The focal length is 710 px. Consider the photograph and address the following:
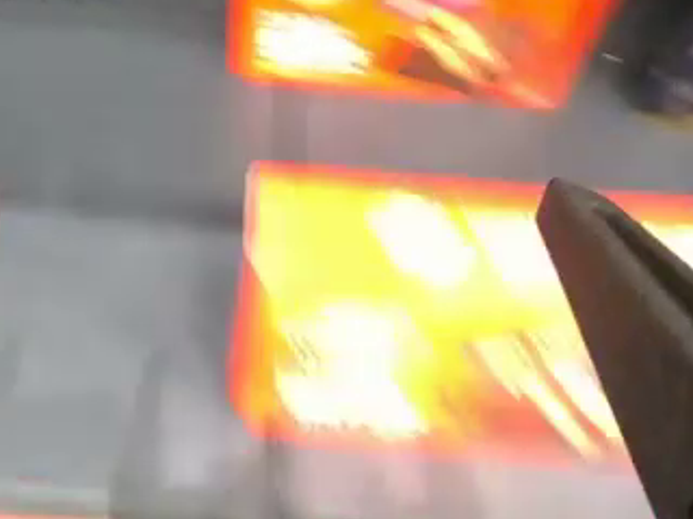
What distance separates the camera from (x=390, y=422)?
11.74 inches

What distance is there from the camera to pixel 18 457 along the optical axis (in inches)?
10.53

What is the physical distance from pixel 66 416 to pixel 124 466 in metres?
0.033

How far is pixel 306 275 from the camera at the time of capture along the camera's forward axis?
227 millimetres

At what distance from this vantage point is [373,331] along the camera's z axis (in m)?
0.247

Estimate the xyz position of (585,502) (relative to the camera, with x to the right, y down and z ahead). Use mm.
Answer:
(92, 95, 304)

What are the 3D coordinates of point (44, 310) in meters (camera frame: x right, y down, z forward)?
(-0.138, 0.024, 0.308)

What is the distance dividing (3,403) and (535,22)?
359mm

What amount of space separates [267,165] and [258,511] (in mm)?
188

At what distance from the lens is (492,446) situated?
1.018ft

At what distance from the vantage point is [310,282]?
226mm

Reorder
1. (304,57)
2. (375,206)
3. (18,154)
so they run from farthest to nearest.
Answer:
(304,57) > (18,154) > (375,206)

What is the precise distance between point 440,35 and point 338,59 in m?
0.062

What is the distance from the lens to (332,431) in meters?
0.300

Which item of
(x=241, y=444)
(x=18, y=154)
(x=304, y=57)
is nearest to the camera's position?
(x=241, y=444)

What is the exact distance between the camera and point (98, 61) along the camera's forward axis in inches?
16.30

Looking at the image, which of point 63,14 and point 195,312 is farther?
point 63,14

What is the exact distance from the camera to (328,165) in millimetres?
400

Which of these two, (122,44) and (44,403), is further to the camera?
(122,44)

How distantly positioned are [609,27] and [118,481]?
417 mm

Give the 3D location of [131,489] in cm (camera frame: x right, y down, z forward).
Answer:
(-8.4, 9.0, 27.0)

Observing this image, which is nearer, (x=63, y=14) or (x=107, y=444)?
(x=107, y=444)

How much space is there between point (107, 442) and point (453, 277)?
152mm
